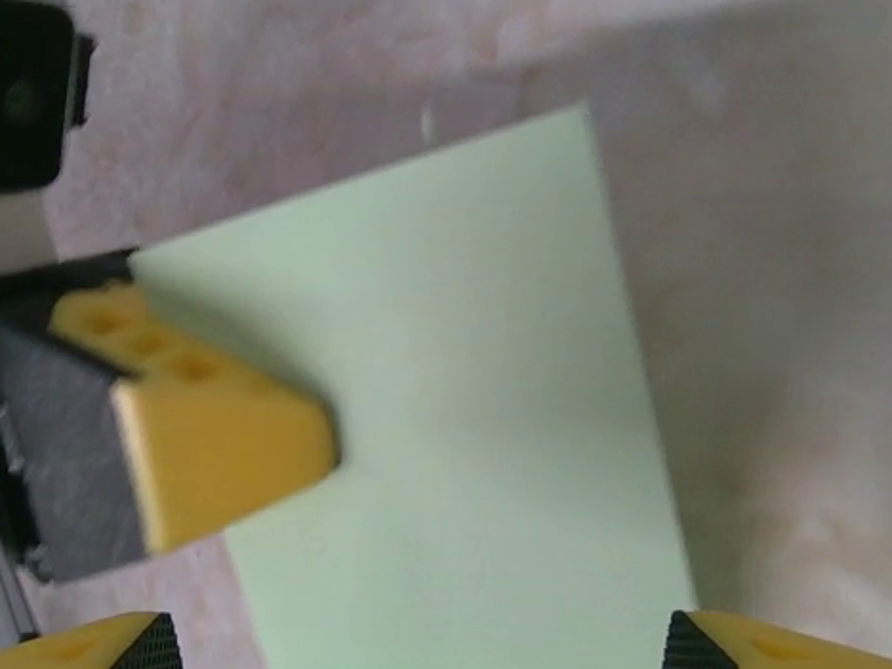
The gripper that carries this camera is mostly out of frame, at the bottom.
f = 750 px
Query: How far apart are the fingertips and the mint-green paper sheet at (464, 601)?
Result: 4.8 centimetres
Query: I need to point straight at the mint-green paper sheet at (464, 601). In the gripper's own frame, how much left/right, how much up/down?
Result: right 0.8 centimetres; down 2.8 centimetres
